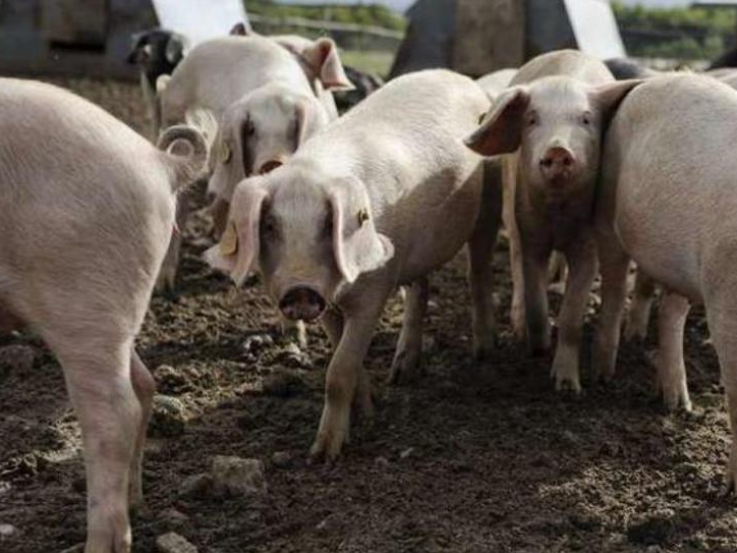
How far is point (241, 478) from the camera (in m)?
4.65
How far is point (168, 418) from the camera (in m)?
5.20
